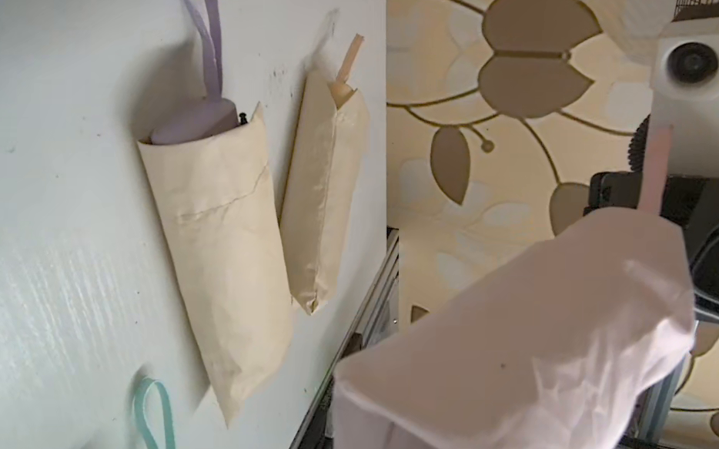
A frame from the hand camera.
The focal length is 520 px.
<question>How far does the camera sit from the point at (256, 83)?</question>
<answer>about 33.6 centimetres</answer>
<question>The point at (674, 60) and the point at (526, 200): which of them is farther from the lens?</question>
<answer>the point at (526, 200)</answer>
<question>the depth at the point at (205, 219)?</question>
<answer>about 24.9 centimetres</answer>
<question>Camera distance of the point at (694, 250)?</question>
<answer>about 24.4 centimetres</answer>
